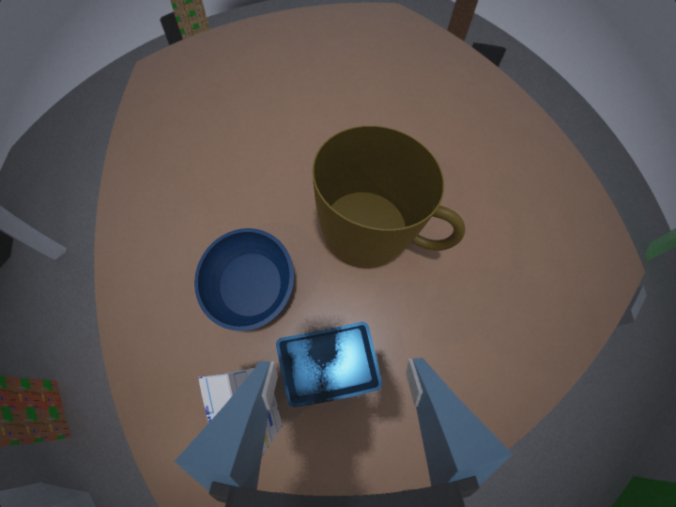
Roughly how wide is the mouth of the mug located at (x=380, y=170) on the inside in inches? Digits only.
3.7

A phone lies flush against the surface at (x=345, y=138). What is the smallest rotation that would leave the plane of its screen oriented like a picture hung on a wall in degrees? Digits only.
0

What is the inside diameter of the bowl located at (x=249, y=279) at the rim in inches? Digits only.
3.3

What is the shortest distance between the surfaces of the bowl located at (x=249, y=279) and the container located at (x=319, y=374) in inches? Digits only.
0.7

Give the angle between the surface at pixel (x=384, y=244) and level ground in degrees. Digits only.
89

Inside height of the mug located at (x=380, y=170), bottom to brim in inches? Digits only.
3.6

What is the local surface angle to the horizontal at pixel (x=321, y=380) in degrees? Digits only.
0

